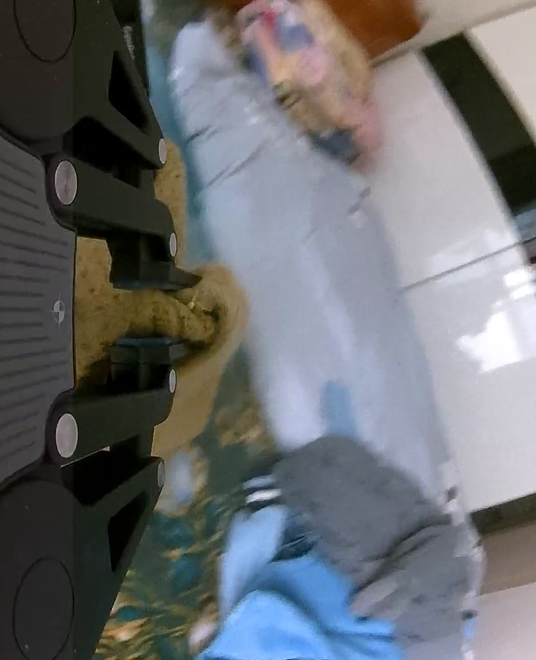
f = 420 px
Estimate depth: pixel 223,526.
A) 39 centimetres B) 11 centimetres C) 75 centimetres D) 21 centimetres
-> A
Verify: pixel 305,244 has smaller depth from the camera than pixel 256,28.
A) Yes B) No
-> A
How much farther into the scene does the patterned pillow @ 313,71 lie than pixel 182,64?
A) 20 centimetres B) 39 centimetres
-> B
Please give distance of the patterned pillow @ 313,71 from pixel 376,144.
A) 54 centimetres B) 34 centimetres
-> A
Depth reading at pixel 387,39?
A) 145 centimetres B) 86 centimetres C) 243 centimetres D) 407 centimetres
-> A
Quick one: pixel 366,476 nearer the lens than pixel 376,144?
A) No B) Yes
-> B
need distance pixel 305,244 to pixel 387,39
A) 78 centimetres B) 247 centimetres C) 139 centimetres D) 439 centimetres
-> C
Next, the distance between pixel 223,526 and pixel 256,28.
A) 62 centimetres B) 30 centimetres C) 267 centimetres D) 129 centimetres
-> D
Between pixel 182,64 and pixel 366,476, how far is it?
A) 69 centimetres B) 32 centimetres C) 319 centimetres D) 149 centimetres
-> A
